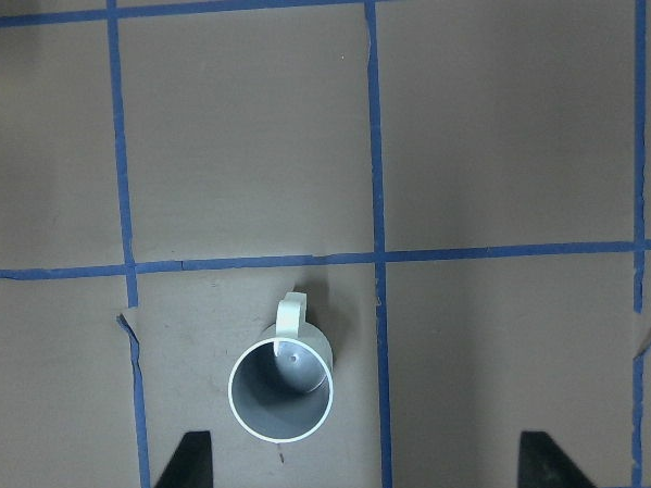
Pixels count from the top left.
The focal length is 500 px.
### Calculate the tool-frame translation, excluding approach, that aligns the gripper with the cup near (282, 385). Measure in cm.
Left: 5.4 centimeters, down: 9.7 centimeters

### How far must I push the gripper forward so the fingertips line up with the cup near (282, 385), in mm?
316 millimeters

